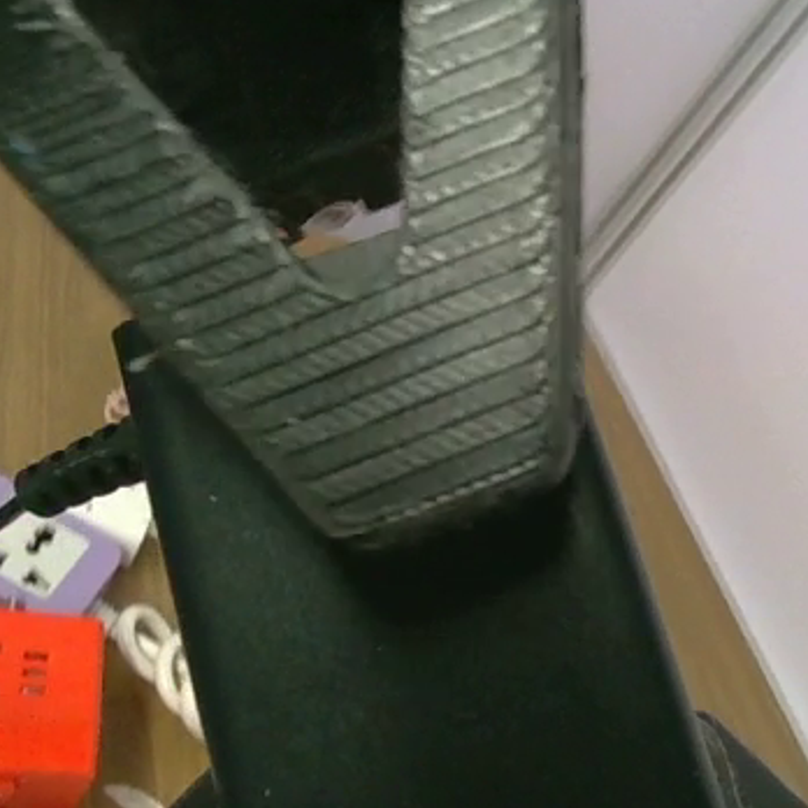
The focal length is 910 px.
For alignment with the red plug, what lateral step should the arm take?
(a) left 15.6 centimetres
(b) right 15.6 centimetres
a
Estimate how much forward motion is left before the fingertips come level with the red plug.
(a) 15.8 centimetres
(b) 26.6 centimetres
a
